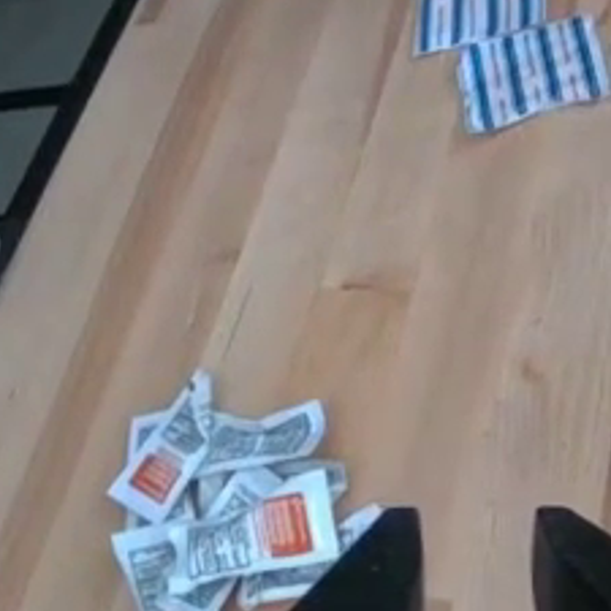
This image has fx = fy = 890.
With fingers that open to 3.2 cm, is the striped packet at (533, 71) narrow enough for the gripper to close around it? Write 1 for yes and 0 for no.
0
In this wrist photo, which way must the blue-striped packet at (484, 1) be shifted sideways to sit at the horizontal centre?
left
